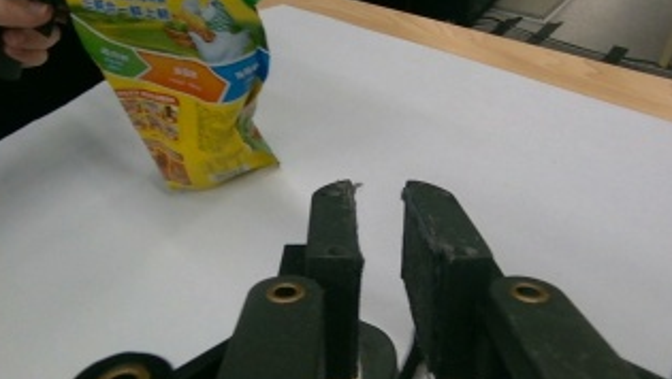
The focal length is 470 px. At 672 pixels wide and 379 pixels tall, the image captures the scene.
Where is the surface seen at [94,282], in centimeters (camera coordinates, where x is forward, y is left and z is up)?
(35.1, 18.2, -7.0)

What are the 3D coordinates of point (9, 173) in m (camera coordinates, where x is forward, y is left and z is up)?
(0.458, 0.321, 0.016)

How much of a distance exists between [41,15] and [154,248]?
0.194 meters

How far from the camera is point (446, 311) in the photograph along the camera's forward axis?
3.06 inches

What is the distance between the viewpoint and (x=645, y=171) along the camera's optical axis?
1.088 ft

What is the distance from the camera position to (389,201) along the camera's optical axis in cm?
35.5

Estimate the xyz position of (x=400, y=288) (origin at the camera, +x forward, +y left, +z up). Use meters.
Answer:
(0.303, -0.042, -0.065)

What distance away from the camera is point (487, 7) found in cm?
175.0

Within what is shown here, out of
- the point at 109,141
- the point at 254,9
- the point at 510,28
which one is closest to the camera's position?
the point at 254,9

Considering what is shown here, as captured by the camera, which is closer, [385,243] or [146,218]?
[385,243]

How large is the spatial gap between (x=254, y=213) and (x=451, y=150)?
0.168m

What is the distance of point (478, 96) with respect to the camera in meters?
0.421

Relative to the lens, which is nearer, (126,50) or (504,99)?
(126,50)

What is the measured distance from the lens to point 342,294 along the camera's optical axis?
7.9 centimetres

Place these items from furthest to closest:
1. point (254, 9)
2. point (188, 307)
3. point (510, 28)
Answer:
point (510, 28), point (188, 307), point (254, 9)

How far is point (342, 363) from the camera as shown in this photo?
0.266 ft

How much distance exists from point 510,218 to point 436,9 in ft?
4.818

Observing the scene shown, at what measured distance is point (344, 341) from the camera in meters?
0.080

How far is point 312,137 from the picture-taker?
422 millimetres

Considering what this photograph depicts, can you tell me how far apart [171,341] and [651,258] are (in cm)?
31.2

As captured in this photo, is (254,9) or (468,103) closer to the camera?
(254,9)

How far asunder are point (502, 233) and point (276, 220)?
167mm

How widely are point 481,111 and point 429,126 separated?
4.7cm
